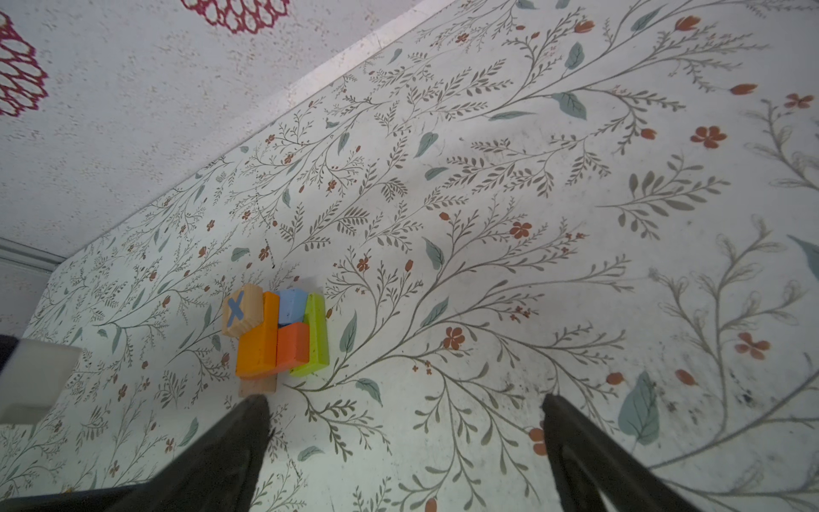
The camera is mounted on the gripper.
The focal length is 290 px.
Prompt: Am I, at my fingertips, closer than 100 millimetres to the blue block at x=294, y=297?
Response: nope

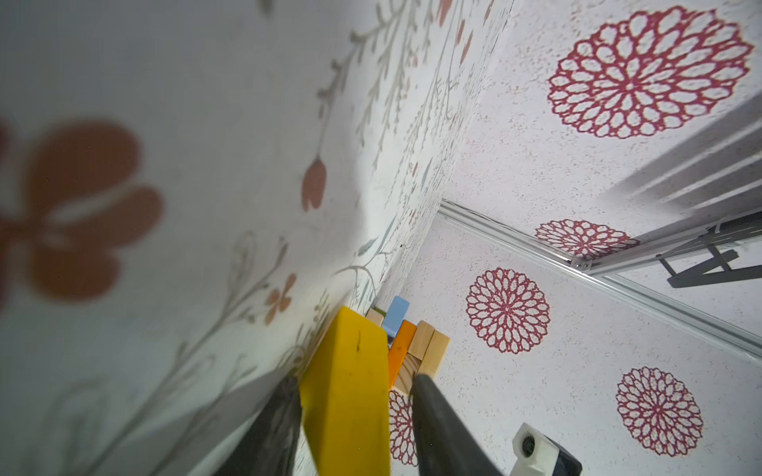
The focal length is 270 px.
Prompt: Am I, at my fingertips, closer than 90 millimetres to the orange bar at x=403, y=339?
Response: nope

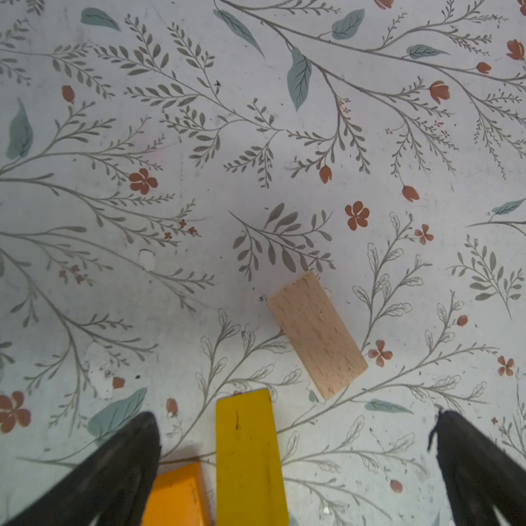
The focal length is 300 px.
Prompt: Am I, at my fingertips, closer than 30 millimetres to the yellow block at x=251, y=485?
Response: nope

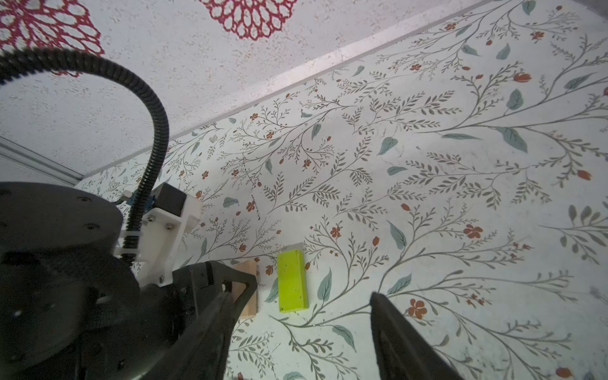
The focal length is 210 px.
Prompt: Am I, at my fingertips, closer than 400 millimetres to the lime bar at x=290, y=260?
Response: yep

